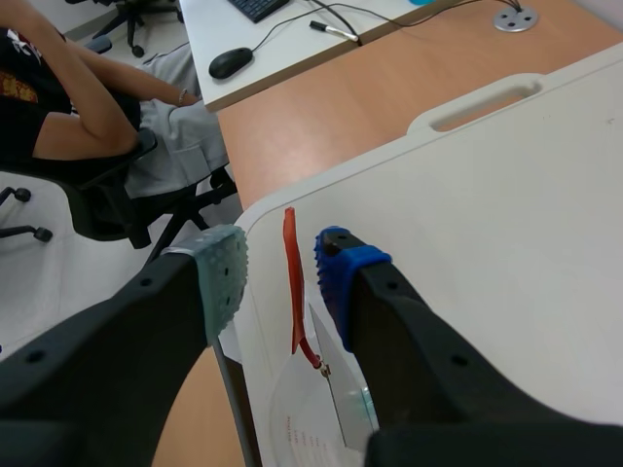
(1) Depth estimate for the spot at (x=107, y=84), please. Tell me briefly.
Solution: Roughly 40.5 inches.
(2) Need the closer of the spot at (x=513, y=44) and the spot at (x=263, y=282) to the camera. Tell me briefly.
Solution: Pretty sure it's the spot at (x=263, y=282).
(3) The spot at (x=87, y=226) or the spot at (x=499, y=154), which one's closer? Tell me briefly.
Solution: That would be the spot at (x=499, y=154).
(4) Is the spot at (x=545, y=87) more distant from the camera than 6 inches?
Solution: Yes.
(5) How far is the spot at (x=250, y=209) from where the picture was taken? Tell me briefly.
Solution: I'd say 13.8 inches.
(6) Estimate the distance that separates the spot at (x=545, y=87) and the spot at (x=263, y=282). Tell me briefly.
Solution: Looks like 11.8 inches.
